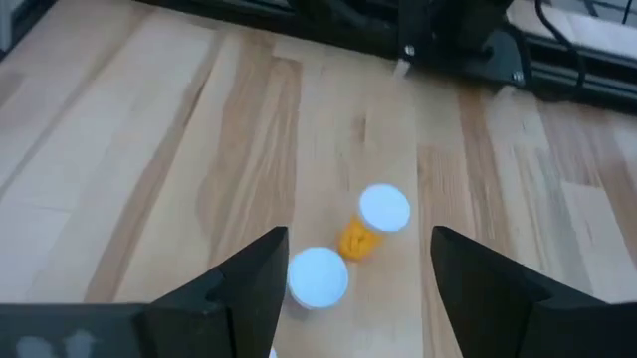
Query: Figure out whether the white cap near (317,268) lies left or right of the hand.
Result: left
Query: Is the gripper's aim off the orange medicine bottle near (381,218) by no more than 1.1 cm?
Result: nope
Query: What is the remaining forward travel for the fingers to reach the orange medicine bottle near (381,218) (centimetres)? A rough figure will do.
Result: 5
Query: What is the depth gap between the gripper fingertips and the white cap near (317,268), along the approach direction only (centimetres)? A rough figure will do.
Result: 2
